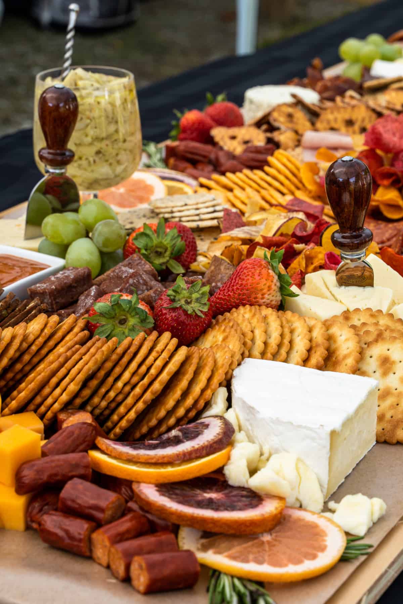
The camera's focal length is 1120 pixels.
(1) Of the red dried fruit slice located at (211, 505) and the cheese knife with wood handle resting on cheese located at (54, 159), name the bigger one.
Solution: the cheese knife with wood handle resting on cheese
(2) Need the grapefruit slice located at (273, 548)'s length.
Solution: ~8.9 cm
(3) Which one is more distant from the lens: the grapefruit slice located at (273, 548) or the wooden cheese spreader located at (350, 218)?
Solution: the wooden cheese spreader
